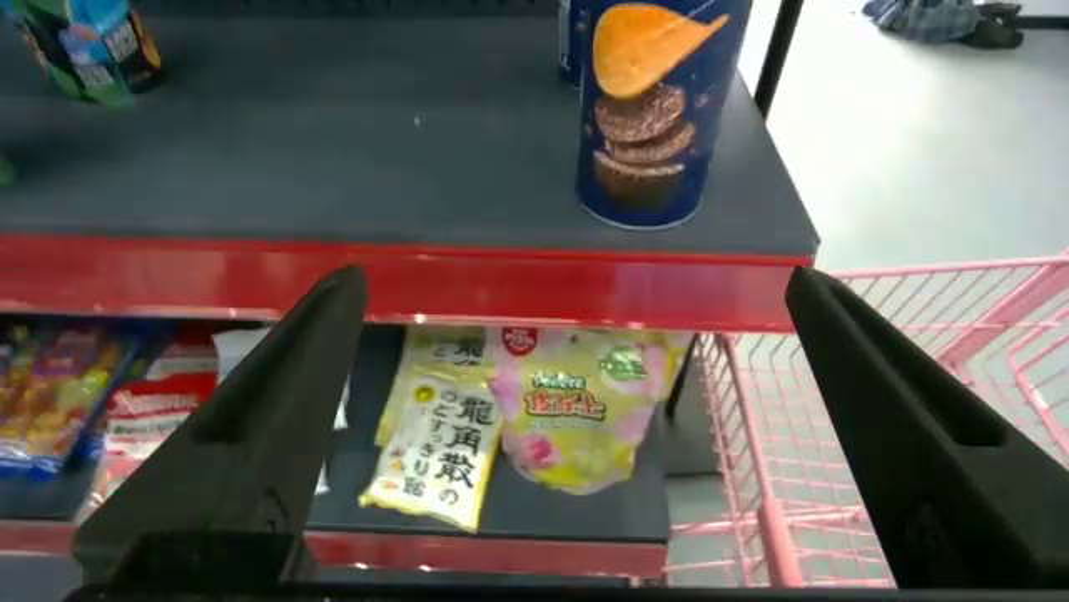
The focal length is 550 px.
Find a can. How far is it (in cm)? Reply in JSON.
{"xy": [662, 49], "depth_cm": 20.1}
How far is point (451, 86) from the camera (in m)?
0.377
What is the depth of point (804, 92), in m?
2.361
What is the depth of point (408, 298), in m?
0.269
